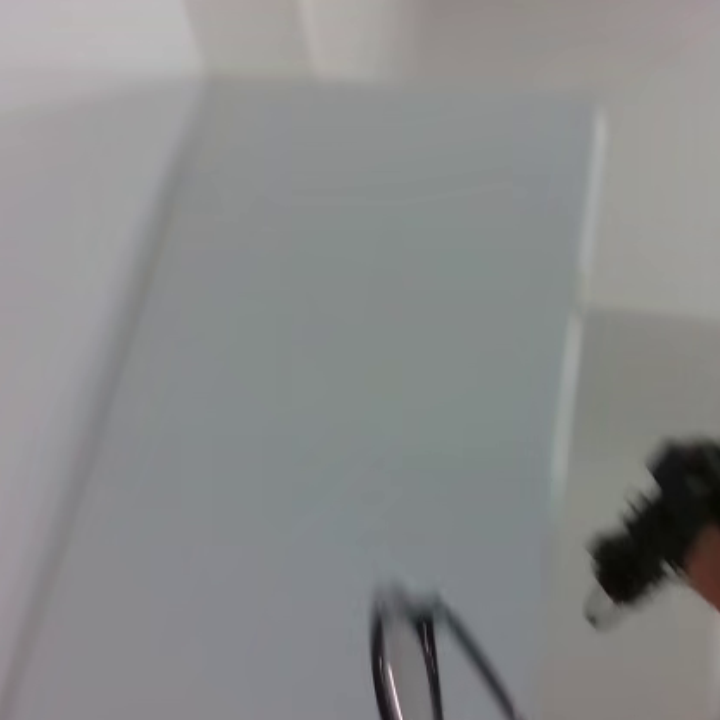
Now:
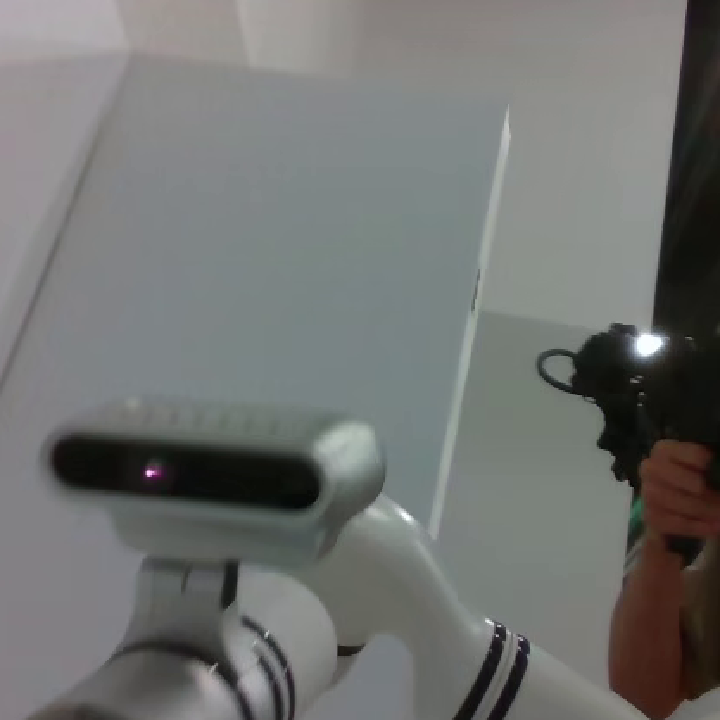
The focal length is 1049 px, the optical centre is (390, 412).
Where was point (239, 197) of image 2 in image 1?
[326, 214]
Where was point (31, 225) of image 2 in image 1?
[122, 256]
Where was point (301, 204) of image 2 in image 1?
[390, 217]
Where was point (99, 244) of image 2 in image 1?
[188, 270]
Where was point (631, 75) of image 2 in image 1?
[702, 51]
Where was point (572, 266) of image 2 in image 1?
[651, 254]
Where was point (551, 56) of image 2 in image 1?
[618, 37]
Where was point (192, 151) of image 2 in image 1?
[276, 168]
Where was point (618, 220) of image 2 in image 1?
[698, 202]
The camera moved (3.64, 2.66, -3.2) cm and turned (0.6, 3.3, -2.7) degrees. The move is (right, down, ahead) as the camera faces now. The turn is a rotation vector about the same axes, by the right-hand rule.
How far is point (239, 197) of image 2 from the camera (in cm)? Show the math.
Match in image 1: (326, 214)
Lens distortion: small
With the camera's turn undone = (326, 214) rotated by (-0.6, -3.3, 2.7) degrees = (274, 220)
Disparity in x = 274 - 239 = 35 px
Pixels from centre = 274 - 390 = -116 px
Depth = (focal length * move right - pixels from centre * move ahead) / disparity = (1049 * 3.64 - (-116) * (-3.2)) / 35 = (3818.36 - 371.2) / 35 = 3447.16 / 35 = 98.5 cm
